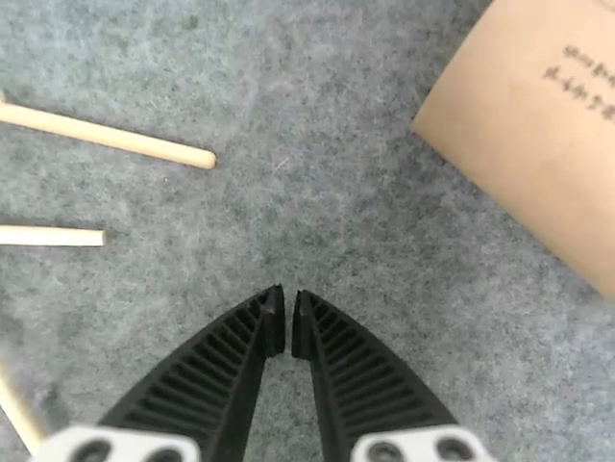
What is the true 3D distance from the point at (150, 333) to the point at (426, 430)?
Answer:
8.9cm
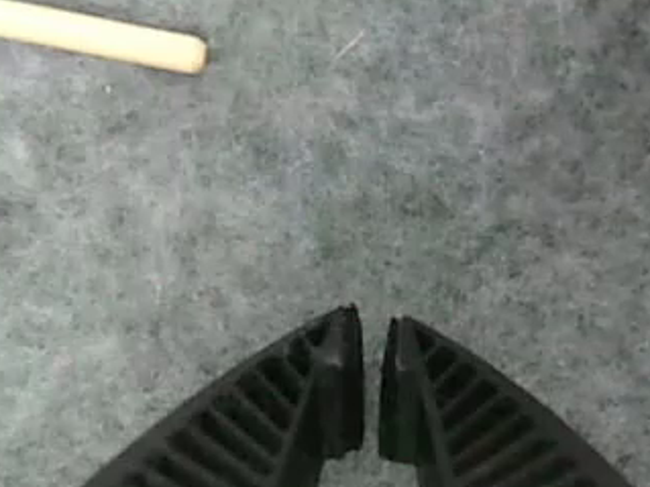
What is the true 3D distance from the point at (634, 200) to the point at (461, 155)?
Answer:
2.7cm
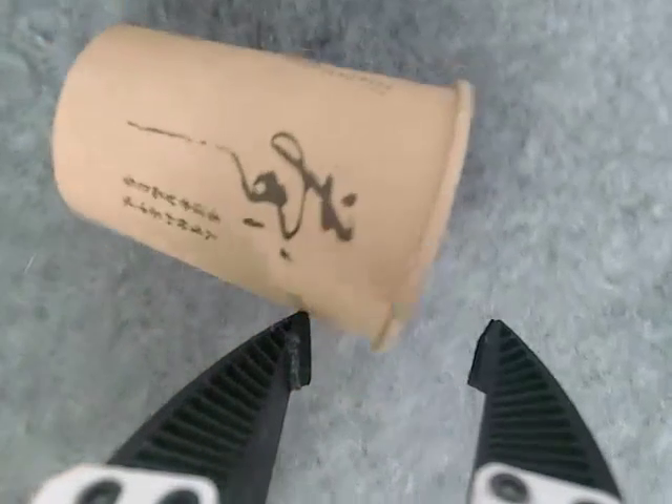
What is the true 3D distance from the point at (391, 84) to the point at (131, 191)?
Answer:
6.9cm
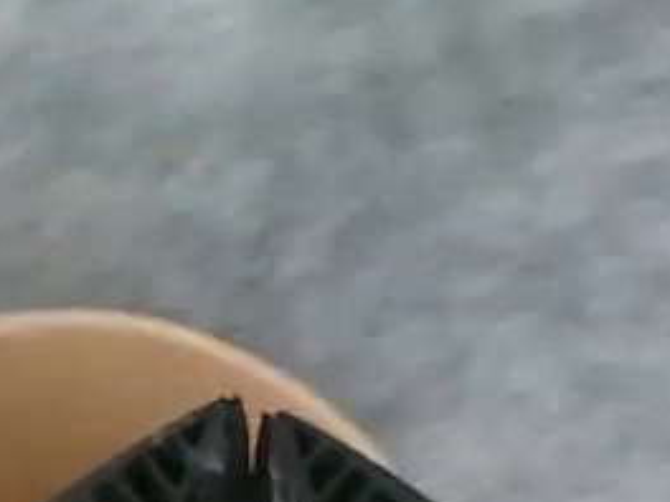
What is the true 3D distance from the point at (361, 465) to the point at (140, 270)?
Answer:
5.2cm
